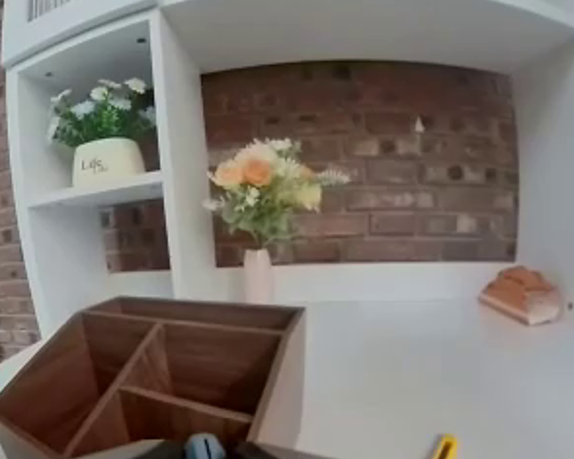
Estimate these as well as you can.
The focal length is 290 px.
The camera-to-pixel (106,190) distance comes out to 37.7 cm.
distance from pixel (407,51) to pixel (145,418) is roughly 73.1 cm
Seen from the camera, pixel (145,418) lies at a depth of 13.5 cm.
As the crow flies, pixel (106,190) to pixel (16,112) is 23.9 cm.
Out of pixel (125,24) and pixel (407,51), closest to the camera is pixel (125,24).
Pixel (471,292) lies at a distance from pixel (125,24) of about 81.1 cm.
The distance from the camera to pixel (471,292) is 63.0 cm.
